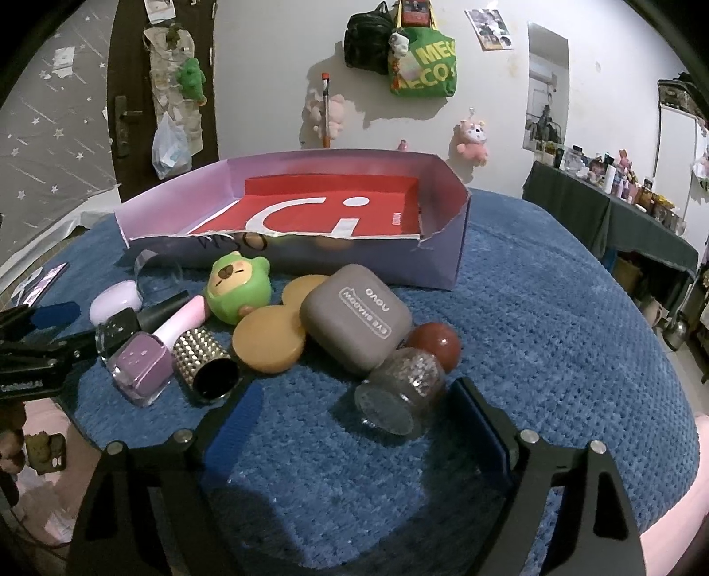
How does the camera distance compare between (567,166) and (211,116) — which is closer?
(567,166)

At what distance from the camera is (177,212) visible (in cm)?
27.8

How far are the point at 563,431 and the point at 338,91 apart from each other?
1529 millimetres

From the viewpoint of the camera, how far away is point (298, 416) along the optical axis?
110 millimetres

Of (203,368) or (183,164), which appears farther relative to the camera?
(183,164)

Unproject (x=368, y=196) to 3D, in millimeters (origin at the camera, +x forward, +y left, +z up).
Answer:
(338, -18, 147)

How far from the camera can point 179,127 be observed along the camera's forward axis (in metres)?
0.780

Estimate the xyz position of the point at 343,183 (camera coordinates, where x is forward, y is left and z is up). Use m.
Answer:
(0.349, 0.017, 0.172)

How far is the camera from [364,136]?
1.222m

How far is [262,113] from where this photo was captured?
1.150m

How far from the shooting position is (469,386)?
0.096 meters

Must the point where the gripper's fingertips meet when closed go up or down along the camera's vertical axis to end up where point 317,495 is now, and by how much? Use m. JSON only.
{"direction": "down", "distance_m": 0.033}

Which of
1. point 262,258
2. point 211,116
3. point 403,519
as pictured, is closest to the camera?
point 403,519

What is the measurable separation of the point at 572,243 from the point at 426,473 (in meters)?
0.359

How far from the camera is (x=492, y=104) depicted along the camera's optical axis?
3.280 feet

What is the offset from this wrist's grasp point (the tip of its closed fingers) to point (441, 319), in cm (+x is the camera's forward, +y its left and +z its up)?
(2.8, -5.1, 2.9)

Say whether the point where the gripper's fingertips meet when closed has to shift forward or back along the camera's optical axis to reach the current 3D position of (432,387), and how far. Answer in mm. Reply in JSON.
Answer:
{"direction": "back", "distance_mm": 35}

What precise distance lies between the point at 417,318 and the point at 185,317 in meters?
0.140

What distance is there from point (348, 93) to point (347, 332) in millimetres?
1458

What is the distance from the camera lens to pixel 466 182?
131.6 cm

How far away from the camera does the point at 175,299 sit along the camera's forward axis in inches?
6.08

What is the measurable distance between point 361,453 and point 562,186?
1.449 meters

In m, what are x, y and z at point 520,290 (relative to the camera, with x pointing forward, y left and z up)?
(0.182, -0.128, 0.013)

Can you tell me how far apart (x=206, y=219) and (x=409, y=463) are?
1.176ft

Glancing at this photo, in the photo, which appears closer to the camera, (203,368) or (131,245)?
(203,368)

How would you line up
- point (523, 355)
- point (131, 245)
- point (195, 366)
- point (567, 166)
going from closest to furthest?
1. point (195, 366)
2. point (523, 355)
3. point (131, 245)
4. point (567, 166)

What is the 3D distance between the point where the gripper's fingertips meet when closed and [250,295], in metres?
0.074
